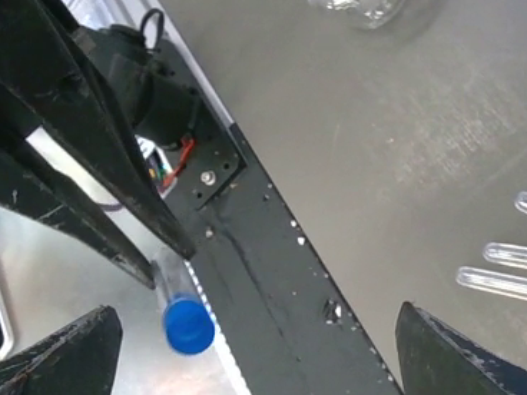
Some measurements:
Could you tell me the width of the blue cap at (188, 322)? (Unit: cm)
1.2

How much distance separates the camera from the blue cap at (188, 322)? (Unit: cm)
14.6

